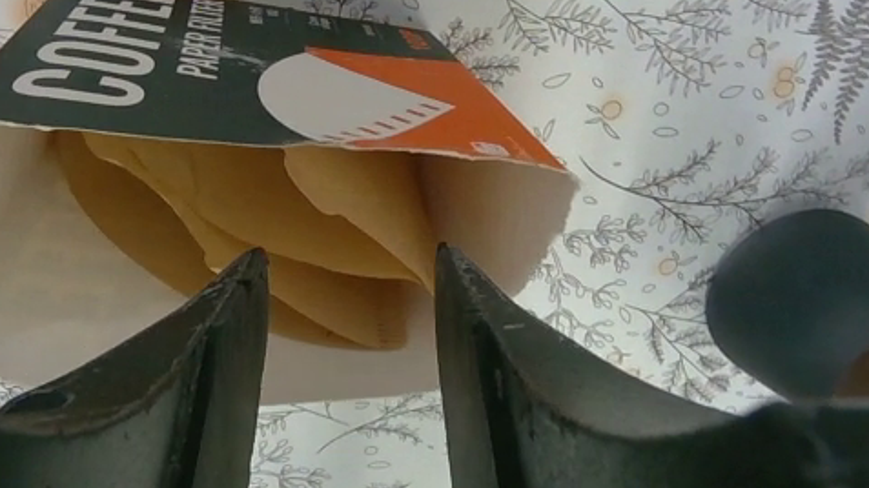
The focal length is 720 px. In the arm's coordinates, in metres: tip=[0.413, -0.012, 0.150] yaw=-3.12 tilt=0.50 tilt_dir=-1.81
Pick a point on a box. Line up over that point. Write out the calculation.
Box: pixel (223, 210)
Going straight down, the gripper lands at: (334, 214)
Gap right in the picture: about -0.027 m
Gap up in the picture: about -0.002 m
Picture right, in the arm's axes = (cos(yaw), sin(yaw)) = (cos(-3.12), sin(-3.12)) = (-1.000, -0.022)
Picture up, in the arm's axes = (-sin(yaw), cos(yaw)) = (0.022, -1.000)
Move = gap right * picture right + gap up * picture up = -0.027 * (-1.000, -0.022) + (-0.002) * (0.022, -1.000) = (0.027, 0.003) m
Goal = tip + move = (0.413, -0.012) + (0.027, 0.003) = (0.440, -0.009) m
Distance to move = sqrt(0.027^2 + 0.003^2) = 0.027 m
Already lined up (within 0.02 m)? 0.027 >= 0.02, so no
